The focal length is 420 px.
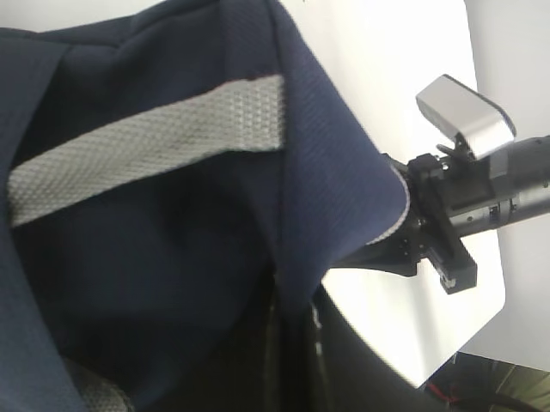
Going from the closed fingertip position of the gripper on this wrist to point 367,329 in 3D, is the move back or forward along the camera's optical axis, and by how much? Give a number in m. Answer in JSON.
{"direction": "forward", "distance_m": 0.374}

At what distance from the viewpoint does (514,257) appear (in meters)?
0.76

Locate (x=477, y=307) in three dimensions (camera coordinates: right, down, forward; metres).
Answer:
(0.324, 0.186, 0.683)

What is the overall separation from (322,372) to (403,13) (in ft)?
1.94

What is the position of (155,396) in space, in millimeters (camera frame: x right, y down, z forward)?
(-35, 60, 124)

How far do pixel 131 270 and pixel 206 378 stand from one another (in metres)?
0.06

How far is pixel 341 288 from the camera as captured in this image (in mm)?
467

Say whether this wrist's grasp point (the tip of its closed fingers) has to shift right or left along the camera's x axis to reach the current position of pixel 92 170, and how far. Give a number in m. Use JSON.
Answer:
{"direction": "left", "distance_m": 0.045}

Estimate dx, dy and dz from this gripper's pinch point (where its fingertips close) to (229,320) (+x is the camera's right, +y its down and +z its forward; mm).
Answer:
(-16, 3, 7)

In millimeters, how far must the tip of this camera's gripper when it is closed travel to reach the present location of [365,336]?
407

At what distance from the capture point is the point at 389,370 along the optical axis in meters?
0.07

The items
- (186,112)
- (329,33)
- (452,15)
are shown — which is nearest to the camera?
(186,112)

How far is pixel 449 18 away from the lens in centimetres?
66.0

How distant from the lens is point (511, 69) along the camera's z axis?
0.72 m

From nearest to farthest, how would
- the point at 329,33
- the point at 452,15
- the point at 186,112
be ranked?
the point at 186,112 → the point at 329,33 → the point at 452,15

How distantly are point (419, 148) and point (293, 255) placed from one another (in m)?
0.53

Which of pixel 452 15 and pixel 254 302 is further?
pixel 452 15

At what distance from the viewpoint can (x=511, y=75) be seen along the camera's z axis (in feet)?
2.35

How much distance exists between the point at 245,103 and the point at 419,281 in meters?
0.54

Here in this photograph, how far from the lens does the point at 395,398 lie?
0.206ft

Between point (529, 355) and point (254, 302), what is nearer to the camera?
point (254, 302)

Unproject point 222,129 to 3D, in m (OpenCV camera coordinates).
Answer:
(-0.012, -0.014, 0.096)

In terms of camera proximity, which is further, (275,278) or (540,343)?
(540,343)

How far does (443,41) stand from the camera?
0.64 m

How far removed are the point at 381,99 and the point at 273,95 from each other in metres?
0.47

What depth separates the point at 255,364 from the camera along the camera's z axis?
74mm

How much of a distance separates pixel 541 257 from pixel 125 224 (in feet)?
2.60
